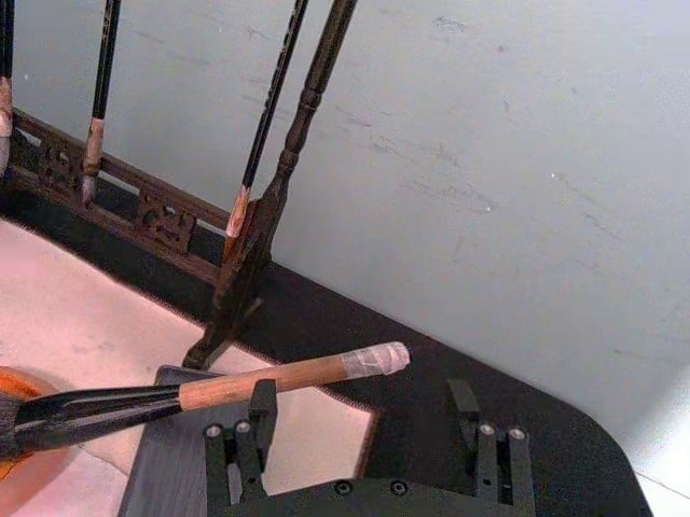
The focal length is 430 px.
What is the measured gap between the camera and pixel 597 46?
345 millimetres

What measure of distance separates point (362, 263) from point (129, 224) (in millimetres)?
237

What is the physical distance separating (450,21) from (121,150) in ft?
1.289

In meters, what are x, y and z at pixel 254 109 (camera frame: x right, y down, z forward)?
(-0.092, -0.157, 0.444)

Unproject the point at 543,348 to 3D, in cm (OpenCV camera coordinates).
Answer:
(21.4, 9.5, 45.0)

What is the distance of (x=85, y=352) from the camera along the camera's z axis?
29.3cm

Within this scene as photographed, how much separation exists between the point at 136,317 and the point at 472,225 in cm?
31.8

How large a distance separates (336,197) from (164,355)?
0.764ft

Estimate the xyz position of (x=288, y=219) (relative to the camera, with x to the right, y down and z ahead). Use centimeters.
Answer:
(-6.1, -4.5, 47.7)

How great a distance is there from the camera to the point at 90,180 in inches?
12.35

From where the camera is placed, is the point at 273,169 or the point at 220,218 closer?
the point at 220,218

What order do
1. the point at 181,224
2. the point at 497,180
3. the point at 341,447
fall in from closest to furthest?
1. the point at 341,447
2. the point at 181,224
3. the point at 497,180

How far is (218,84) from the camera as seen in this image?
445mm

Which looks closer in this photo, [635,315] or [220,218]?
[220,218]

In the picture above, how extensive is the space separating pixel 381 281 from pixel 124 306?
0.256m

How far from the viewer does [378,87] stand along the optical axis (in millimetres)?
403

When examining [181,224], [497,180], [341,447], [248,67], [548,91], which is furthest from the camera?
[248,67]

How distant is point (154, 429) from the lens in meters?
0.242

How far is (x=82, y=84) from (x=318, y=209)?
316 mm

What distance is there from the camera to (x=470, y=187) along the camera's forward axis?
0.413m

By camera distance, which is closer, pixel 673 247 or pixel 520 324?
pixel 673 247

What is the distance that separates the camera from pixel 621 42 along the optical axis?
0.339m

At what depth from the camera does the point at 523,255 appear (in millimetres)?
422
